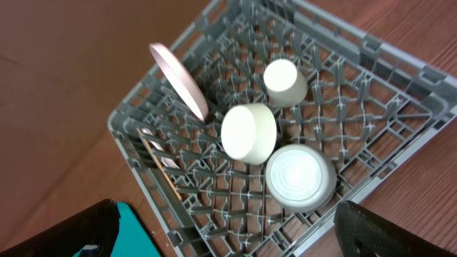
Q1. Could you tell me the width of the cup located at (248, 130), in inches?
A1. 4.1 in

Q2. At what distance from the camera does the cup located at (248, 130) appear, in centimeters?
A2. 39.6 cm

